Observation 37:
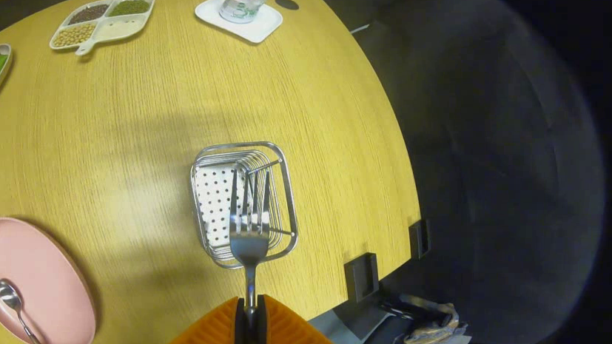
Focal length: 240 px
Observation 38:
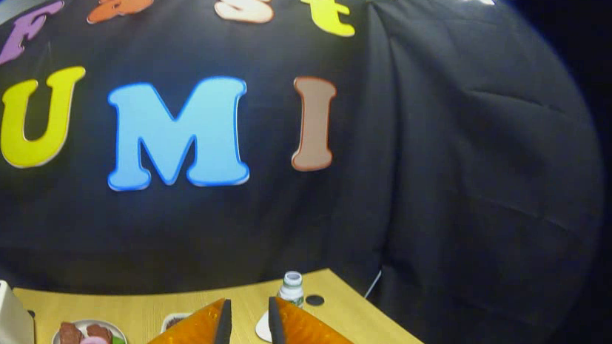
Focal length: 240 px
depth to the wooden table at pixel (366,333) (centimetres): 49.0
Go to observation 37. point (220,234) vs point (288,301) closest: point (220,234)
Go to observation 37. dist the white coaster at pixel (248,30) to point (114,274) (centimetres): 43.1
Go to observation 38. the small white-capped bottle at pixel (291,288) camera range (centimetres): 48.6
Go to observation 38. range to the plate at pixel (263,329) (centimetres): 45.5
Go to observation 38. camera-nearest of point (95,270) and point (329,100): point (95,270)
